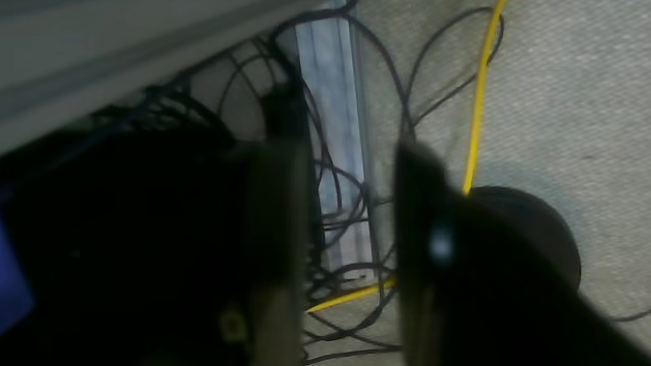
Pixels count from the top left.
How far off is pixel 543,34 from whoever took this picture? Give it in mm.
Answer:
599 mm
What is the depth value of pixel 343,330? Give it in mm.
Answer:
805 mm
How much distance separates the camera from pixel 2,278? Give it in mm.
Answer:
168 mm
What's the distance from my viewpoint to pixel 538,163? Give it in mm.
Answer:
650 mm
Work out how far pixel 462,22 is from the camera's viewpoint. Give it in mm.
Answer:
618 mm
